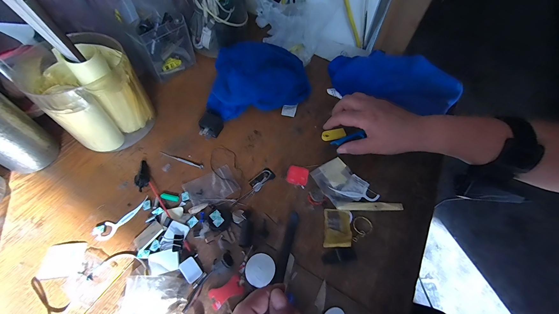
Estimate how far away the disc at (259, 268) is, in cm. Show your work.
Opposite edges: (259, 252), (259, 288)
Actual size parallel to the image plane ≈ 4.3 cm
Size in the image = 288 − 252 = 36 px
Focal length ≈ 240 px
Distance from the camera = focal length × actual size / size in the image = 240 × 4.3 / 36 = 28.7 cm
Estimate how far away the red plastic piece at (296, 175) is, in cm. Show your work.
Opposite edges: (286, 173), (308, 177)
Actual size parallel to the image plane ≈ 3.3 cm
Size in the image = √((308 − 286)² + (177 − 173)²) = 22 px
Distance from the camera = focal length × actual size / size in the image = 240 × 3.3 / 22 = 36.0 cm
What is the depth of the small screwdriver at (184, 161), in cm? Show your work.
Opposite edges: (160, 152), (203, 167)
Actual size parallel to the image plane ≈ 7.2 cm
Size in the image = √((203 − 160)² + (167 − 152)²) = 46 px
Distance from the camera = focal length × actual size / size in the image = 240 × 7.2 / 46 = 37.6 cm
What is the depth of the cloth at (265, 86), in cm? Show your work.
Opposite edges: (210, 89), (311, 89)
Actual size parallel to the image plane ≈ 18.6 cm
Size in the image = 311 − 210 = 101 px
Distance from the camera = focal length × actual size / size in the image = 240 × 18.6 / 101 = 44.2 cm
